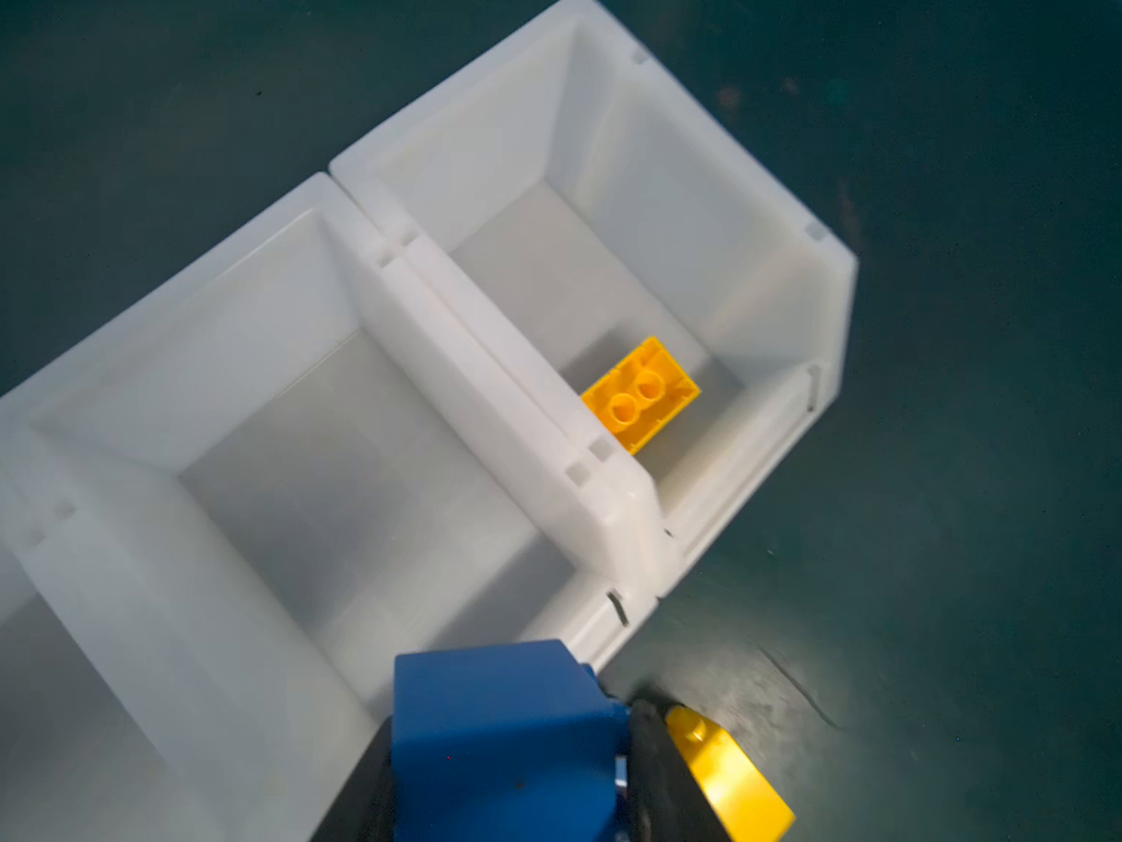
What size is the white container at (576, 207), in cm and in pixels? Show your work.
Physical span ≈ 17.7 cm
Opposite edges: (473, 62), (781, 457)
Span in the image = √((781 - 473)² + (457 - 62)²) = 501 px
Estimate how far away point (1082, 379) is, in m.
0.26
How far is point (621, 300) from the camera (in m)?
0.24
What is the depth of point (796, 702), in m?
0.21
